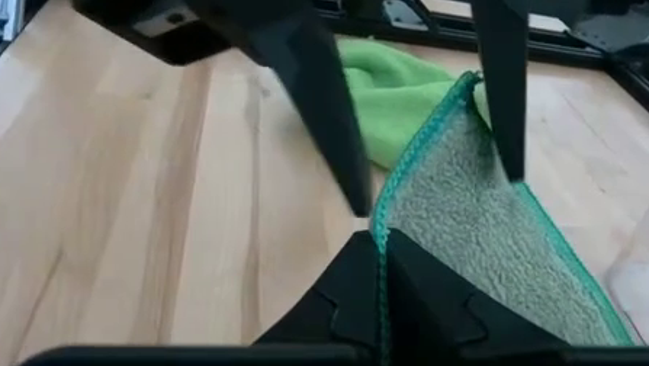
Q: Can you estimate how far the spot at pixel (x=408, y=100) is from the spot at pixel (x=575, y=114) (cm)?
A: My estimate is 26.3 cm.
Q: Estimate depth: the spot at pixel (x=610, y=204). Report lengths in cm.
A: The depth is 42.4 cm.
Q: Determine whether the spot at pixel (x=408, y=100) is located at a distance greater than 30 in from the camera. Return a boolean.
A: False
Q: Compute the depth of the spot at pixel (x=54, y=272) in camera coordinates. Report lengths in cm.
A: Depth: 27.2 cm.
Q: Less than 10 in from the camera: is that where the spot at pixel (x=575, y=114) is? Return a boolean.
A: False
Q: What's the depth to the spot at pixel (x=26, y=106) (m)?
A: The spot at pixel (x=26, y=106) sits about 0.371 m away.
